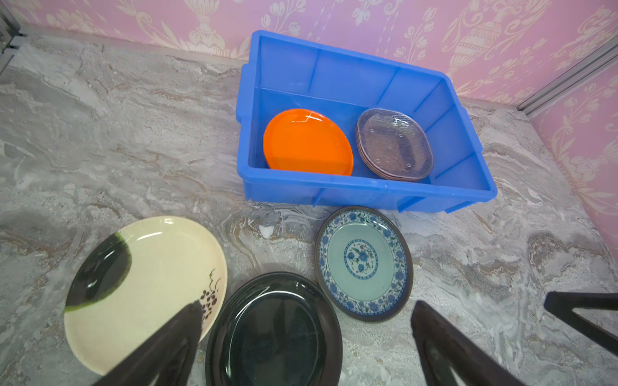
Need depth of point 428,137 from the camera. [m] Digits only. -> 0.428
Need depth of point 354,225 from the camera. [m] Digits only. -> 0.342
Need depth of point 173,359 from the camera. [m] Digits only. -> 0.079
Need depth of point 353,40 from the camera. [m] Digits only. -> 0.443
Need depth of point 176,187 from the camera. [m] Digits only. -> 0.304
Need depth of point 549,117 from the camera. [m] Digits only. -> 0.607
